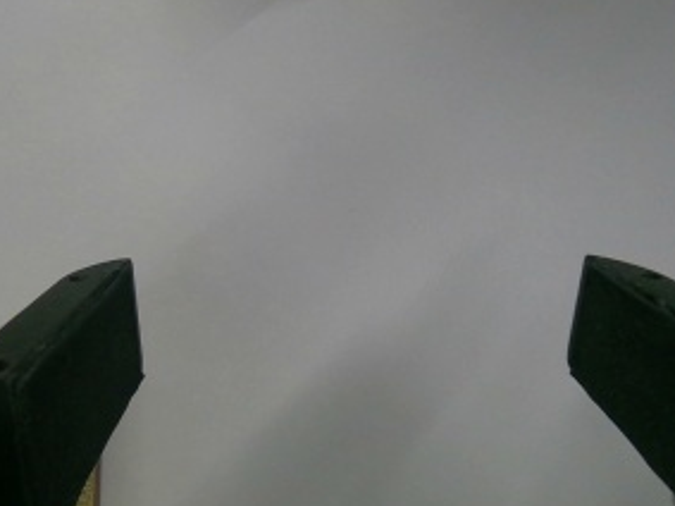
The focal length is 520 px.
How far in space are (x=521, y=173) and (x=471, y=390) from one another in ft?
0.25

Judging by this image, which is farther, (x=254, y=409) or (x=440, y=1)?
(x=440, y=1)

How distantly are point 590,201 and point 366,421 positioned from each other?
0.320 feet

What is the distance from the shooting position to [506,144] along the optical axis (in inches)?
7.19

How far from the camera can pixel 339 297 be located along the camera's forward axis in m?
0.16

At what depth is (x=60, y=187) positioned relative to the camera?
0.657ft

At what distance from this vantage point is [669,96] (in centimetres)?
18.4

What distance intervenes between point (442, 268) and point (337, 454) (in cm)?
6.3

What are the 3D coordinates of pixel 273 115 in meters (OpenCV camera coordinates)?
(-0.026, -0.054, 0.204)

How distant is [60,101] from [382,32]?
0.15 m

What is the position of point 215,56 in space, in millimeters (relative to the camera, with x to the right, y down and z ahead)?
(-55, -88, 228)

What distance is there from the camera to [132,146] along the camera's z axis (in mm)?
206

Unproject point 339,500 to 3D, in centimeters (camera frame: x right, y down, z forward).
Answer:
(0.0, 6.3, 13.2)

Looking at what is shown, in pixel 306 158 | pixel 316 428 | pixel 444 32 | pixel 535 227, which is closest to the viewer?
pixel 316 428

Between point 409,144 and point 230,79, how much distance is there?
8.5cm

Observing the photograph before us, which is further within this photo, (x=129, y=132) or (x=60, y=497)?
(x=129, y=132)

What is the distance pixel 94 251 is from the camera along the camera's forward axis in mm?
182

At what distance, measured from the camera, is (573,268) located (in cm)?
15.6

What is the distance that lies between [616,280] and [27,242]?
19.2cm

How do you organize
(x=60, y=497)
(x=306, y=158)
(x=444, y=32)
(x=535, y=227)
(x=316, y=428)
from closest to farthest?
(x=60, y=497)
(x=316, y=428)
(x=535, y=227)
(x=306, y=158)
(x=444, y=32)

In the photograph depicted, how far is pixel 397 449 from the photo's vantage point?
0.14m

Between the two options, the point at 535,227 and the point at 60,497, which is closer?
the point at 60,497

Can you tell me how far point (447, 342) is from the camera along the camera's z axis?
14.9 centimetres
